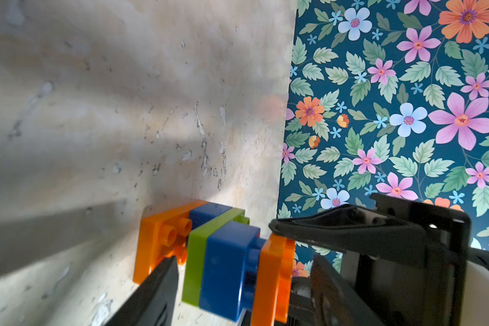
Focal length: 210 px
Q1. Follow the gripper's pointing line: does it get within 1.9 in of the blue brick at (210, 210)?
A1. yep

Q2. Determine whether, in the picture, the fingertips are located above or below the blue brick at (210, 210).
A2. below

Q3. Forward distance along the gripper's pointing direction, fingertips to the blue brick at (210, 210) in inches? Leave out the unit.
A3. 1.8

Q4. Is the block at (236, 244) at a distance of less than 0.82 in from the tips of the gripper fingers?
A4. yep

